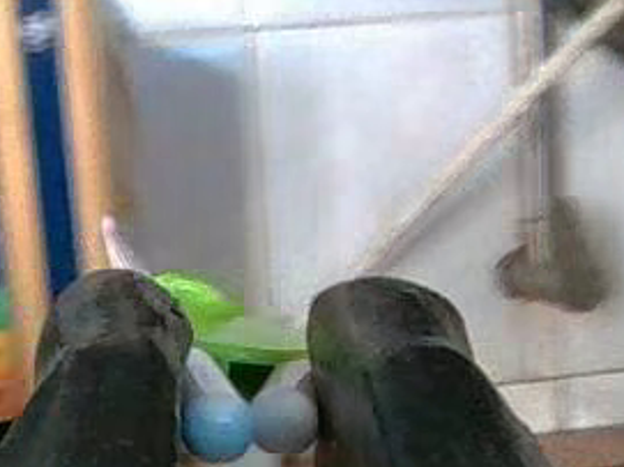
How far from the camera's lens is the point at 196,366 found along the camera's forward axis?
102 mm

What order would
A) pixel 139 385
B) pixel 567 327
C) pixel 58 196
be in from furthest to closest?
pixel 567 327, pixel 58 196, pixel 139 385

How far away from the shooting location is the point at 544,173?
0.603 meters

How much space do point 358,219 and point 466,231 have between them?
7.3 centimetres

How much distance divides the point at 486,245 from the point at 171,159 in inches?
8.42

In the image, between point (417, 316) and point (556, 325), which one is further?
point (556, 325)

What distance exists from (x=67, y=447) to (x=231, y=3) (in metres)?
0.536

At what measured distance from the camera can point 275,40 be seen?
585 mm

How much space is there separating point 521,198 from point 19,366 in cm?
35.3

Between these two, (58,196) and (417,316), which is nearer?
(417,316)

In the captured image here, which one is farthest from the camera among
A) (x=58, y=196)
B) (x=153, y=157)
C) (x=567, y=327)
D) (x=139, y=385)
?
(x=567, y=327)

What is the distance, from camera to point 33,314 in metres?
0.395

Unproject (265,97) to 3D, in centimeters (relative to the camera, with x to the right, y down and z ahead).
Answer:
(-3.0, -8.6, 58.6)

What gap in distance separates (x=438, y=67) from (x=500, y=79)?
4.2 cm

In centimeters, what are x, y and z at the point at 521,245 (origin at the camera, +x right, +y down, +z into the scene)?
(13.2, 0.7, 61.4)

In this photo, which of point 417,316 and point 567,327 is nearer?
point 417,316

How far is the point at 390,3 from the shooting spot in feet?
1.969

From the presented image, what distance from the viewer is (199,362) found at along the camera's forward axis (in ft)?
0.340

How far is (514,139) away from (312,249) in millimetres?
147

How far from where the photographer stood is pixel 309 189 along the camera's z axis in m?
0.596

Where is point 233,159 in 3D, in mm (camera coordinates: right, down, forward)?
(-50, -47, 584)

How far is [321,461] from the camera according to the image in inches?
3.85

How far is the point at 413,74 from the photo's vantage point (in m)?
0.606
